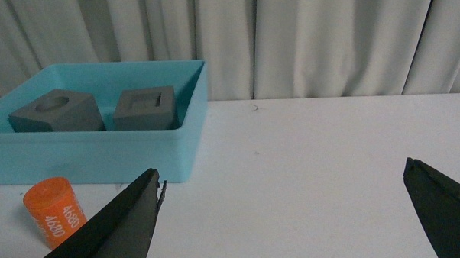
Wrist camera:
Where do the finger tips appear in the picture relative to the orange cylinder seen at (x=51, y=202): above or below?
above
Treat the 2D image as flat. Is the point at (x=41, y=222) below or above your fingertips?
below
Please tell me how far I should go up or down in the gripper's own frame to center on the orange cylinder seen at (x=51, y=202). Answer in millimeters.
down: 193 millimeters
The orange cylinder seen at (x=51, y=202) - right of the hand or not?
no
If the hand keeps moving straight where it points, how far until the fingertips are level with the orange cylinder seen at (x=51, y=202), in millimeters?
157 millimeters
